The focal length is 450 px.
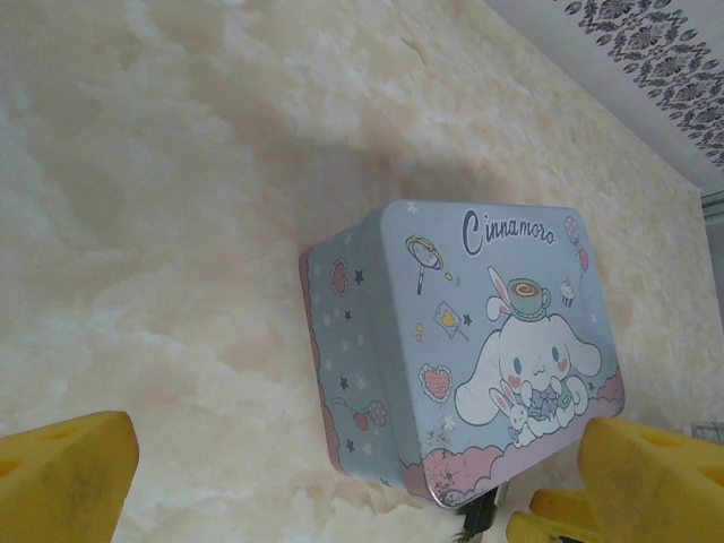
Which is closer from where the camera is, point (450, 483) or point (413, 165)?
point (450, 483)

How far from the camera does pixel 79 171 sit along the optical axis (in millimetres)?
190

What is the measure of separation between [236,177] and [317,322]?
8.7 cm

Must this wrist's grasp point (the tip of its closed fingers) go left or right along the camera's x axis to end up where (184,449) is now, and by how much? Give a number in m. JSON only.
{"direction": "left", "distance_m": 0.074}

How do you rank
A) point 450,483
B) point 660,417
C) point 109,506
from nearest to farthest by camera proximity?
point 109,506 < point 450,483 < point 660,417

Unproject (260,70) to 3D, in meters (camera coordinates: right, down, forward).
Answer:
(-0.054, -0.118, 0.256)

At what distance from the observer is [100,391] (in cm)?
17.8

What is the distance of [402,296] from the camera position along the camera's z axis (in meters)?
0.181

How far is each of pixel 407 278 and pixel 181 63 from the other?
6.42 inches

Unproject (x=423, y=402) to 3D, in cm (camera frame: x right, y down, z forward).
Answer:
(2.7, 5.0, 17.7)

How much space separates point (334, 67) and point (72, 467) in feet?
0.905

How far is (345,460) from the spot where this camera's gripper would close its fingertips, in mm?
136

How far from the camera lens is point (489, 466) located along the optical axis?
7.55 inches

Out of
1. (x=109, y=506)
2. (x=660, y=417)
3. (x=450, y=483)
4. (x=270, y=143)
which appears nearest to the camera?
(x=109, y=506)

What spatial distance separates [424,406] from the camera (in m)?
0.177

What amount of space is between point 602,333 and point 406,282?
160 mm

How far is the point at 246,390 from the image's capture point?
213 mm

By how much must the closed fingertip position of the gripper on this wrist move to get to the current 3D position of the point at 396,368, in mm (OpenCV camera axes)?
(16, 3, 86)

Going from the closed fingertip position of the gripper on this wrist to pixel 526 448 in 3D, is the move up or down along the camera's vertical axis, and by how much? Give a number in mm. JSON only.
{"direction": "down", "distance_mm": 47}

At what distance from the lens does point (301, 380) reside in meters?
0.231

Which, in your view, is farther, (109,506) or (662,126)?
(662,126)

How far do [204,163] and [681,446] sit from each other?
217mm

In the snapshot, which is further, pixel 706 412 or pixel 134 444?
pixel 706 412

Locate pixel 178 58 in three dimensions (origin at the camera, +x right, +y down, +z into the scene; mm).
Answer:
(-91, -112, 228)

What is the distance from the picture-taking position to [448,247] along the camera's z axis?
0.204 m

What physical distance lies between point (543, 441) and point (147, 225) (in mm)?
215

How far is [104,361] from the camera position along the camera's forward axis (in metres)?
0.181
